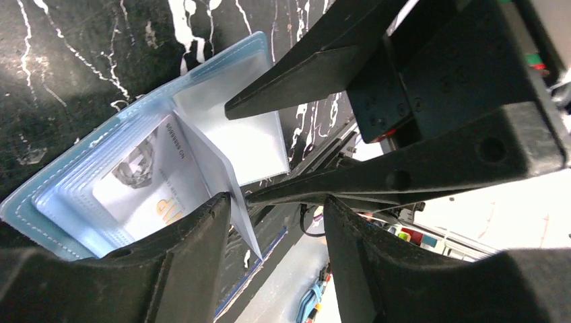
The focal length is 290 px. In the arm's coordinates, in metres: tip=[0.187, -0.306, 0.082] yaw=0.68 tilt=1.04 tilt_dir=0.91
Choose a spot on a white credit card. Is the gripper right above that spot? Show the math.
White credit card: at (151, 191)
Where the gripper would land: (263, 193)
Offset right in the picture ≈ -0.031 m
Offset up in the picture ≈ 0.003 m
Picture right, in the arm's axes = (cos(yaw), sin(yaw)) = (cos(0.68), sin(0.68)) = (0.778, 0.629)
Picture up, in the arm's axes = (-sin(yaw), cos(yaw)) = (-0.629, 0.778)
Move = offset right × picture right + offset up × picture up = -0.031 × (0.778, 0.629) + 0.003 × (-0.629, 0.778) = (-0.026, -0.017) m
Goal = tip + move = (0.187, -0.306) + (-0.026, -0.017) = (0.161, -0.323) m
Length of the move = √((-0.026)² + (-0.017)²) = 0.031 m
Lined up (within 0.02 m)? 0.031 ≥ 0.02, so no
